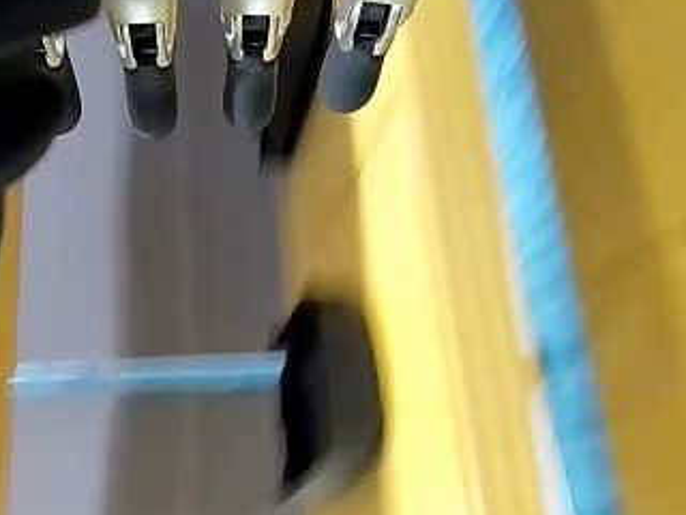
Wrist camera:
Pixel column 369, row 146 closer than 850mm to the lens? Yep
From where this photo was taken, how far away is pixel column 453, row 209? 337mm
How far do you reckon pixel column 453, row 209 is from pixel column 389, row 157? 72mm
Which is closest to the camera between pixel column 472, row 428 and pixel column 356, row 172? Pixel column 472, row 428
